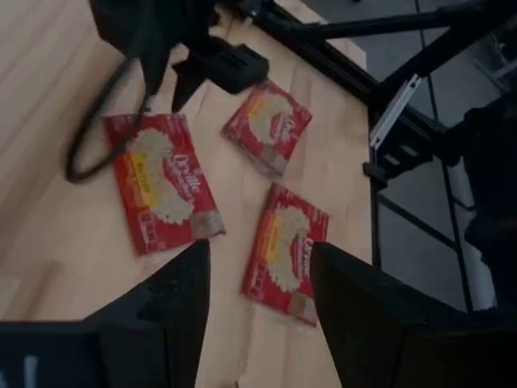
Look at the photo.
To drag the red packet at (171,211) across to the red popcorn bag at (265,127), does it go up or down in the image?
up
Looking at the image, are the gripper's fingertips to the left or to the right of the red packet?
right
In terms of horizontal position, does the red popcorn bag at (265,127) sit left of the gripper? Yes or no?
no
